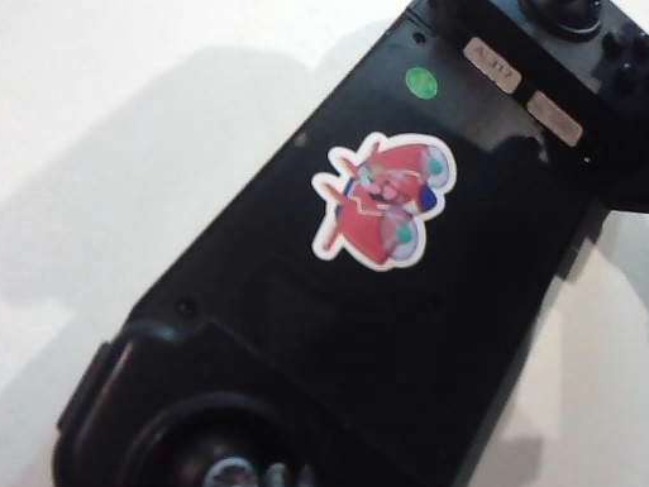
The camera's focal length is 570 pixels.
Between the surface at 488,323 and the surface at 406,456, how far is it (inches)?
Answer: Roughly 1.6 in
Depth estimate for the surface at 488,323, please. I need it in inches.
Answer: Roughly 5.6 in
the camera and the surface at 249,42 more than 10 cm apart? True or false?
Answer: True
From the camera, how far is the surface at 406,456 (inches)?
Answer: Roughly 4.8 in
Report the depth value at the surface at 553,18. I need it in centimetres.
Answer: Roughly 16.9 cm
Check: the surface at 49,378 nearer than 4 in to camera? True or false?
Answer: False
